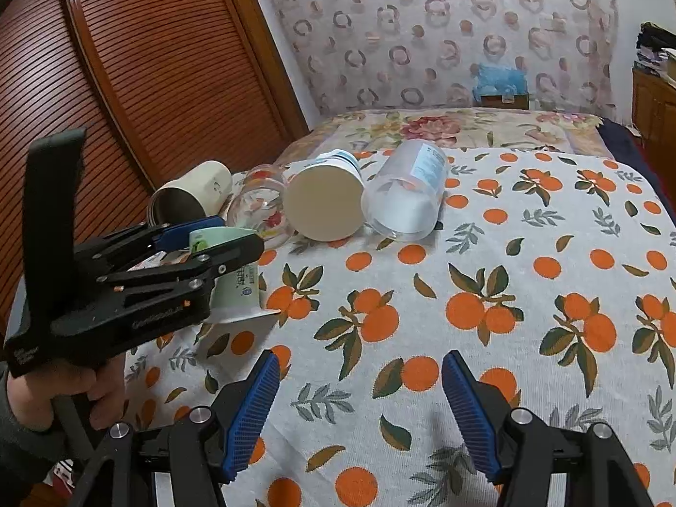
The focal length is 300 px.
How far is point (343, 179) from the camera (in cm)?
22.3
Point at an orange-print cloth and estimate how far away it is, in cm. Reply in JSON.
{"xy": [555, 270], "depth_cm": 17.4}
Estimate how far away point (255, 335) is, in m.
0.211
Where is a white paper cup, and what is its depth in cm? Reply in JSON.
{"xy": [323, 196], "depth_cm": 23.4}
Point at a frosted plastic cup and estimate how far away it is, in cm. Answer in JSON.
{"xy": [401, 200], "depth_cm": 22.5}
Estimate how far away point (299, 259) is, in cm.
25.8
